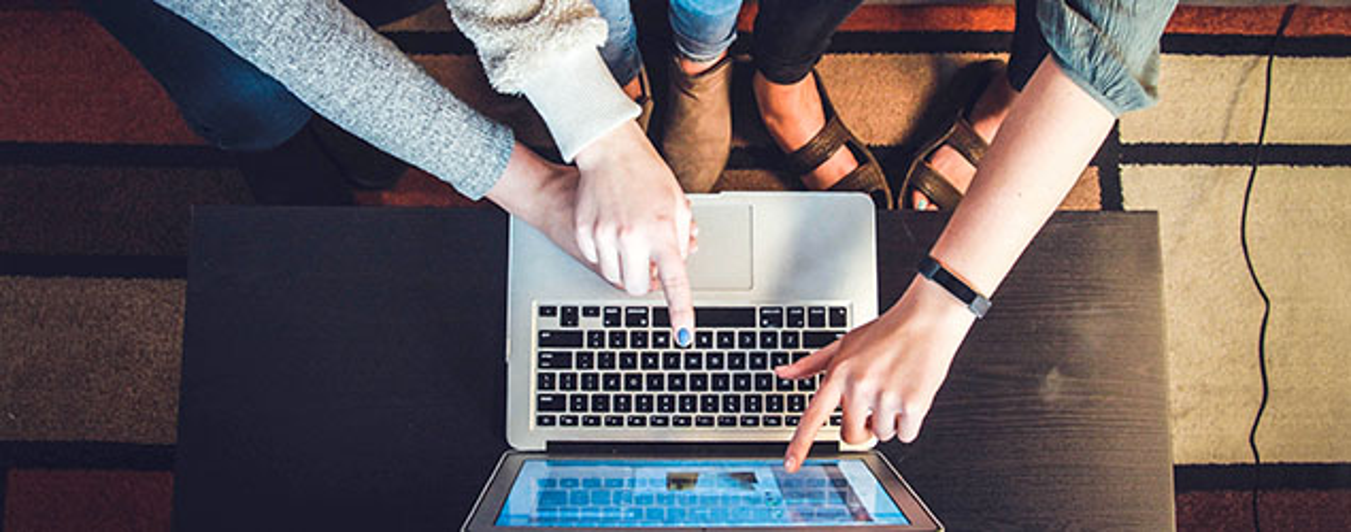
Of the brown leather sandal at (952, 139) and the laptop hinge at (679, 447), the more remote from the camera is the brown leather sandal.
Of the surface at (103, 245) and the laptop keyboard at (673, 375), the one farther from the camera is the surface at (103, 245).
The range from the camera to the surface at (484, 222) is 29.9 in.
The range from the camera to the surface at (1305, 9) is 49.6 in.
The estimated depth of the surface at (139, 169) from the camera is 49.7 in.
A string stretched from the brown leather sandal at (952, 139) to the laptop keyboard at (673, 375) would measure 25.0 in.
